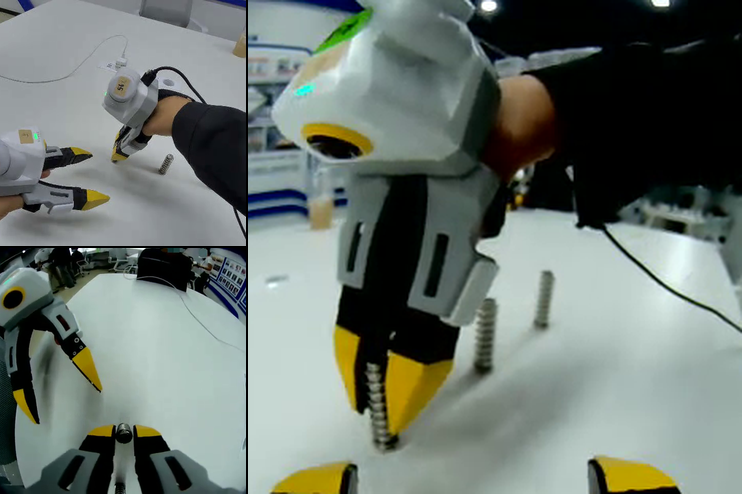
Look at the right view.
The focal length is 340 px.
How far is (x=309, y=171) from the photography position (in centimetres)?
199.7

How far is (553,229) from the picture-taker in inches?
42.49

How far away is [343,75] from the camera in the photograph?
8.6 cm

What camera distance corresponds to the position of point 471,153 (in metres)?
0.13

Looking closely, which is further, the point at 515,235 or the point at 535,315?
the point at 515,235

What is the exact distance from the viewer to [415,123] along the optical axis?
4.07 inches

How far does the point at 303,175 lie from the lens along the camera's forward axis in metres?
1.96

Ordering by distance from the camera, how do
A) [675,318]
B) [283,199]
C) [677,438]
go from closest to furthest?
[677,438] → [675,318] → [283,199]

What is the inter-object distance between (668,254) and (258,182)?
216.3 centimetres

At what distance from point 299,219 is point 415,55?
2.29m

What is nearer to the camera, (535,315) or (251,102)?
(535,315)

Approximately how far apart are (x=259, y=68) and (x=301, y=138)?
7.472 feet

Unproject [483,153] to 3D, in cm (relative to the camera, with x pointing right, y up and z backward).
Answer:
(-0.4, 4.1, -14.3)

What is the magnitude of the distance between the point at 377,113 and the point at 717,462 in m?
0.26

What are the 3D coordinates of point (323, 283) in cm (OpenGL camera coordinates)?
(-23.4, -4.3, -41.7)

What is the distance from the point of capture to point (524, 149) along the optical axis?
0.16 m

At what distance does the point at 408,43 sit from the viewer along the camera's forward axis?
0.09 metres

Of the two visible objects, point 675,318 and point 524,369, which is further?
point 675,318

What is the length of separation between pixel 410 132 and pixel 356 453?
16.3 centimetres

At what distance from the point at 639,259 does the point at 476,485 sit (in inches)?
27.63

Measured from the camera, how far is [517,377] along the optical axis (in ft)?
0.80

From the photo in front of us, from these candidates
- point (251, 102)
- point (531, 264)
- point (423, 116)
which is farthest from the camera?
point (251, 102)

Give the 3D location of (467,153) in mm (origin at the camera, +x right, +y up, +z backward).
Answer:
(-10, 36, -125)
